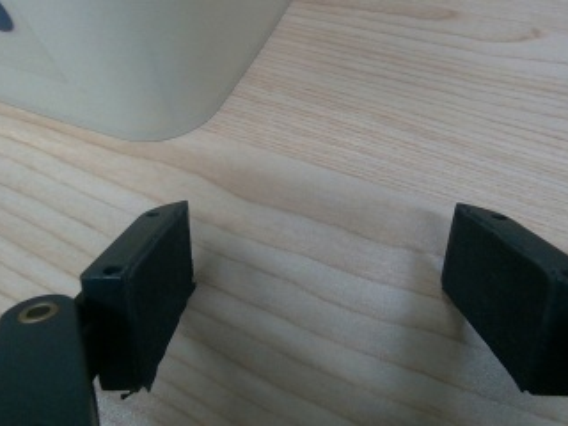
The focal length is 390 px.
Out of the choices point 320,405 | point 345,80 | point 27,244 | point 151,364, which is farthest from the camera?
point 345,80

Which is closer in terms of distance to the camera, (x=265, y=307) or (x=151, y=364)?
(x=151, y=364)

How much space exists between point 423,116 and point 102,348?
0.391 ft

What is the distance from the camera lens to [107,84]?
0.341 ft

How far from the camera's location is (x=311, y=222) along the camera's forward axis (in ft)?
0.374

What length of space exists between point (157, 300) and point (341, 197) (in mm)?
65

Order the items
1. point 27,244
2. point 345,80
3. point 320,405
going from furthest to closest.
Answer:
point 345,80
point 27,244
point 320,405

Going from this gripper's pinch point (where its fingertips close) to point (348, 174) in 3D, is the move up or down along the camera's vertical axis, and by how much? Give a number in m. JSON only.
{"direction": "up", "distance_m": 0.018}

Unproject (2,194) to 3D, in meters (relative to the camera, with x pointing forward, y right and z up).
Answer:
(0.119, -0.088, 0.006)

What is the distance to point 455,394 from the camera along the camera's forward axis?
0.300ft

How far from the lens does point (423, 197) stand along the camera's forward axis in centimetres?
11.8

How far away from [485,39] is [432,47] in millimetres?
22

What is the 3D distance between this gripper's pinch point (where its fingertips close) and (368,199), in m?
0.021

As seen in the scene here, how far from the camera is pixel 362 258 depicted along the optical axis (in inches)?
4.27

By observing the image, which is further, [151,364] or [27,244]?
[27,244]

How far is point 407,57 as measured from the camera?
14.9 cm

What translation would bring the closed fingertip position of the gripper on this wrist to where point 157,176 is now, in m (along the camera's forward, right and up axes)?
(0.010, -0.048, 0.018)

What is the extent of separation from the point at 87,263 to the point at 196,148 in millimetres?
48

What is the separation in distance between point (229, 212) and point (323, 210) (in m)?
0.028

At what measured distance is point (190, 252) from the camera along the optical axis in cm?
10.1

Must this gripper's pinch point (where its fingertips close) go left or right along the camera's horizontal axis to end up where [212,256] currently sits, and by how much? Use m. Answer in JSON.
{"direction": "left", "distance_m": 0.028}

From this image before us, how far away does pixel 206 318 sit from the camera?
10.0 centimetres

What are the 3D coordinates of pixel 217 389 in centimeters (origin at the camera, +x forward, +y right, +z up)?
(9.2, -1.6, -4.2)

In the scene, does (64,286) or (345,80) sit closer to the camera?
(64,286)

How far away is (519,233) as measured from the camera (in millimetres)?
76

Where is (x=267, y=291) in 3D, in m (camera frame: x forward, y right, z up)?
(0.104, -0.005, -0.021)
